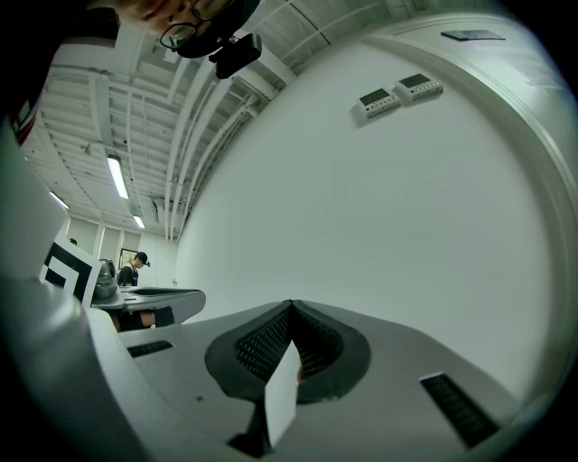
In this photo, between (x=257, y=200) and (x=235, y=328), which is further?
(x=257, y=200)

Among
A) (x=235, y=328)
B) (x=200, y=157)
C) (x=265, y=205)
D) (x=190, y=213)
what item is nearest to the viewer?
(x=235, y=328)

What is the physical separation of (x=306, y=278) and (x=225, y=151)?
5.398 feet

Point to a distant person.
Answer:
(138, 264)

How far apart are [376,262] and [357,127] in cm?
29.4

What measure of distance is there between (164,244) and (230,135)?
4.87 metres

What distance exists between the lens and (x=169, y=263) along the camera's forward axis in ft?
12.15

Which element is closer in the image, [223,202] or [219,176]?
[223,202]

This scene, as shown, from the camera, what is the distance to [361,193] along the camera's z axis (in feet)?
0.72

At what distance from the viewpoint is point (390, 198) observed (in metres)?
0.18

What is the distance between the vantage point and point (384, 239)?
0.594 ft

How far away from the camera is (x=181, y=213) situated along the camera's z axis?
264.4 centimetres

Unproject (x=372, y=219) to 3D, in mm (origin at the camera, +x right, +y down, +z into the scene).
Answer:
(129, -19, 199)

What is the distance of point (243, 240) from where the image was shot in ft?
1.52

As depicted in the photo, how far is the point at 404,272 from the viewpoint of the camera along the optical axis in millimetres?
152

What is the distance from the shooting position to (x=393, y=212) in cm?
17.9

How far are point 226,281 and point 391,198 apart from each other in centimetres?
58.3

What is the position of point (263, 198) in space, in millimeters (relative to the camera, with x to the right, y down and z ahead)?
(-94, -111, 440)

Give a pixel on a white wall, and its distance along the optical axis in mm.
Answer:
[379, 217], 192 mm
